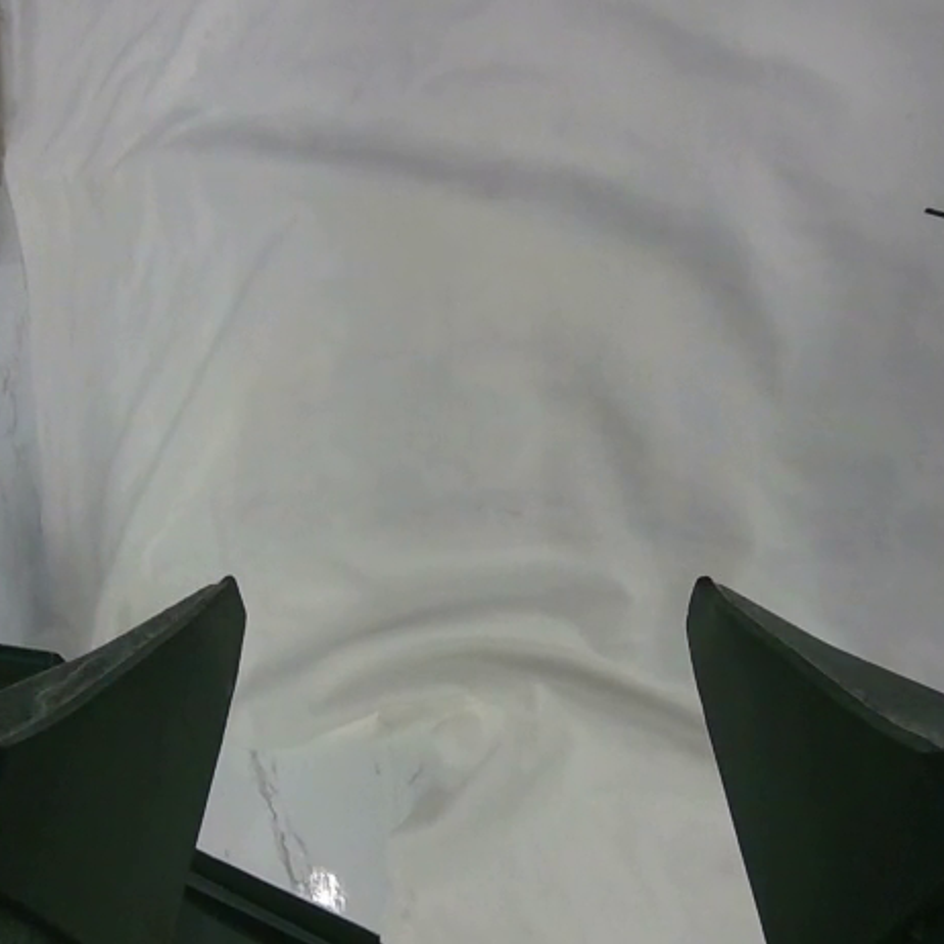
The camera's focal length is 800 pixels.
1. How far off is the cloth at <468, 325> from the hand's fingertips in centimeters? Reply in plain English.
Distance is 17.8 centimetres.
